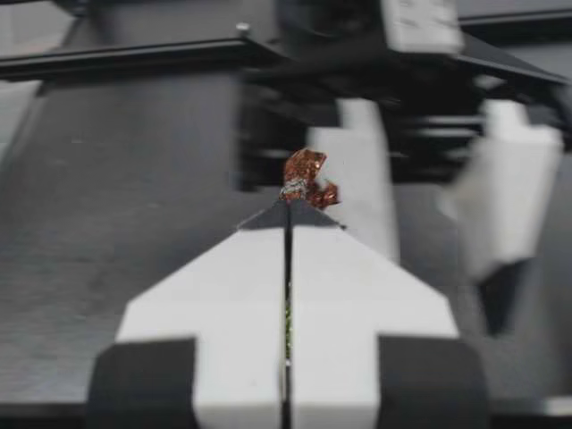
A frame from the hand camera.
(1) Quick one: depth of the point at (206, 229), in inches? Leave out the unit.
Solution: 17.6
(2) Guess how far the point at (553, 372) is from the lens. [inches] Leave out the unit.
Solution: 13.6
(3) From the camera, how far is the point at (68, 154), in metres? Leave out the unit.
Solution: 0.525
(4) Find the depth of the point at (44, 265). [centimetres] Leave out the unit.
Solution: 44.0
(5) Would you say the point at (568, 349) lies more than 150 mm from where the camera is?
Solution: Yes
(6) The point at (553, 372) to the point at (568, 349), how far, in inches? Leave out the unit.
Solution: 0.8
